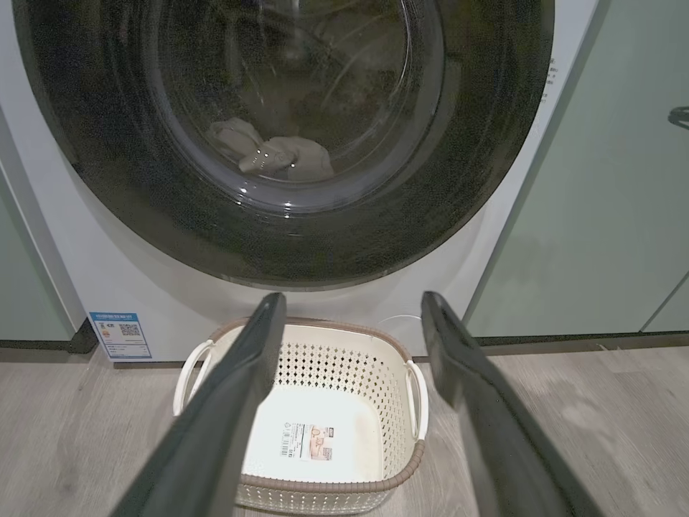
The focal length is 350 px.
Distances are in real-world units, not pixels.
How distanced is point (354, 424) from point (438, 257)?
29.1 cm

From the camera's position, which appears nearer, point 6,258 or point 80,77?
point 80,77

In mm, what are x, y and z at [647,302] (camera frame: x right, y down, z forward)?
(573, 84, 632)

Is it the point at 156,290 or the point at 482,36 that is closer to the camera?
the point at 482,36

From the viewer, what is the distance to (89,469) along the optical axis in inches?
19.03

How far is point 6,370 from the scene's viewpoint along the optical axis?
0.592 meters

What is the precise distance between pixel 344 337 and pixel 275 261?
0.577 feet

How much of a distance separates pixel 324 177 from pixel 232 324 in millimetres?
249

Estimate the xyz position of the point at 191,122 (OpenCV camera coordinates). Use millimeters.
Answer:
(-183, -163, 418)

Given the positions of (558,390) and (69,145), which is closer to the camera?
(69,145)

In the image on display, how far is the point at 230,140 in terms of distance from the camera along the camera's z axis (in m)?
0.469

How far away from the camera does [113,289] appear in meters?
0.482

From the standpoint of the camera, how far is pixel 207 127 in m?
0.453

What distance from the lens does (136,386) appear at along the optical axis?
0.588 m

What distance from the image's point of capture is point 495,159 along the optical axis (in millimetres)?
363

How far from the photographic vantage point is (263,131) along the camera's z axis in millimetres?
467

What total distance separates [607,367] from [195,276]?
2.701 ft

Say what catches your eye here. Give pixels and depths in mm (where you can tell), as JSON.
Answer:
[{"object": "small blue sticker", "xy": [120, 333], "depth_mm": 541}, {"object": "clothes", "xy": [273, 157], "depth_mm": 478}, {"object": "washing machine door", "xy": [284, 72]}]
